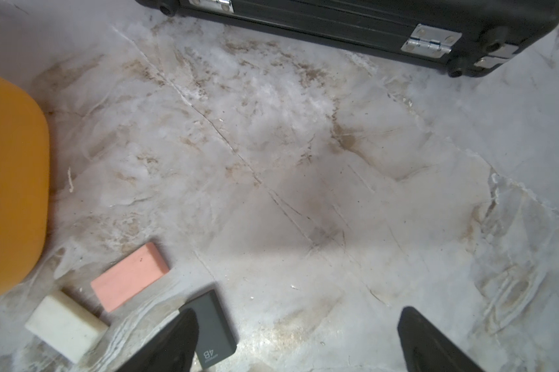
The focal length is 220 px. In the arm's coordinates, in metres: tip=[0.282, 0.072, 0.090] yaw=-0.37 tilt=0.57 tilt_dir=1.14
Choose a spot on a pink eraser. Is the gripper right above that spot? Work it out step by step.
Pink eraser: pixel (142, 268)
Going straight down, the gripper lands at: (296, 275)
Gap right in the image ≈ -0.111 m
Gap up in the image ≈ 0.006 m
Image right, in the arm's axes = (cos(yaw), sin(yaw)) = (cos(-0.37), sin(-0.37)) = (0.932, -0.362)
Image up, in the arm's axes = (-sin(yaw), cos(yaw)) = (0.362, 0.932)
Move = gap right × image right + gap up × image up = -0.111 × (0.932, -0.362) + 0.006 × (0.362, 0.932) = (-0.101, 0.046) m
New position = tip + move = (0.282, 0.072) + (-0.101, 0.046) = (0.181, 0.118) m
Distance to move = √((-0.101)² + 0.046²) = 0.111 m
Lined up (within 0.02 m)? 0.111 ≥ 0.02, so no
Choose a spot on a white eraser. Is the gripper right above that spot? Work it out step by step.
White eraser: pixel (70, 329)
Going straight down, the gripper lands at: (296, 275)
Gap right in the image ≈ -0.155 m
Gap up in the image ≈ -0.032 m
Image right, in the arm's axes = (cos(yaw), sin(yaw)) = (cos(-0.37), sin(-0.37)) = (0.932, -0.362)
Image up, in the arm's axes = (-sin(yaw), cos(yaw)) = (0.362, 0.932)
Move = gap right × image right + gap up × image up = -0.155 × (0.932, -0.362) + (-0.032) × (0.362, 0.932) = (-0.156, 0.026) m
New position = tip + move = (0.282, 0.072) + (-0.156, 0.026) = (0.126, 0.098) m
Distance to move = √((-0.156)² + 0.026²) = 0.158 m
Lined up (within 0.02 m)? 0.158 ≥ 0.02, so no
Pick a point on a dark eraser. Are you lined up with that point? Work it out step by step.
Dark eraser: pixel (216, 347)
Going straight down, the gripper lands at: (296, 275)
Gap right in the image ≈ -0.057 m
Gap up in the image ≈ -0.045 m
Image right, in the arm's axes = (cos(yaw), sin(yaw)) = (cos(-0.37), sin(-0.37)) = (0.932, -0.362)
Image up, in the arm's axes = (-sin(yaw), cos(yaw)) = (0.362, 0.932)
Move = gap right × image right + gap up × image up = -0.057 × (0.932, -0.362) + (-0.045) × (0.362, 0.932) = (-0.069, -0.021) m
New position = tip + move = (0.282, 0.072) + (-0.069, -0.021) = (0.213, 0.051) m
Distance to move = √((-0.069)² + (-0.021)²) = 0.072 m
Lined up (within 0.02 m)? 0.072 ≥ 0.02, so no
